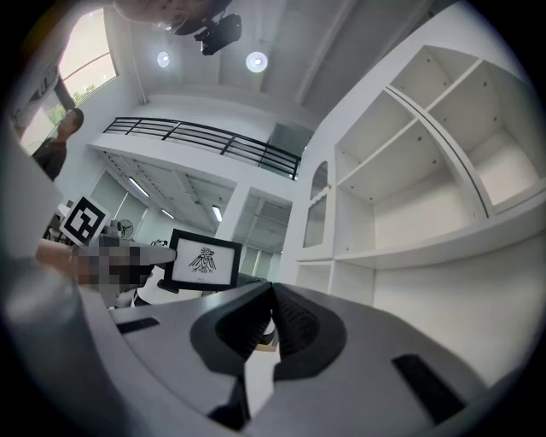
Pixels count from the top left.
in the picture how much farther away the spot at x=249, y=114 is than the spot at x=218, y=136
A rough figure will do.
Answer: Estimated 0.6 metres.
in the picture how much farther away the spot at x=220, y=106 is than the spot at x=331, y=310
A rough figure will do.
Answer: Estimated 2.8 metres.
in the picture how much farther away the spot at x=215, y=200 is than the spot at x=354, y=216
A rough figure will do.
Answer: Estimated 2.8 metres.
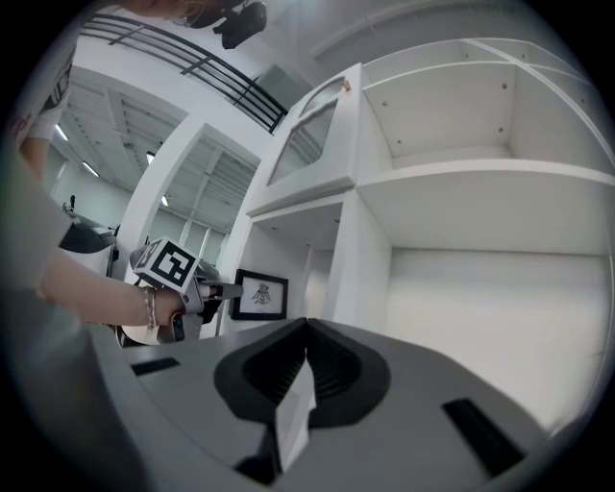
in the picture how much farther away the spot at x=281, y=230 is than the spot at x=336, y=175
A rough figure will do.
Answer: Estimated 0.2 metres.
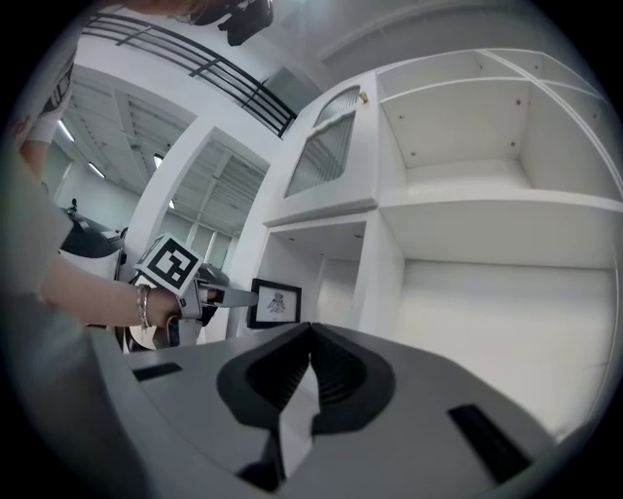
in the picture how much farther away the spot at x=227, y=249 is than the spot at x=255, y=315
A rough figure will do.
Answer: Estimated 4.2 metres.
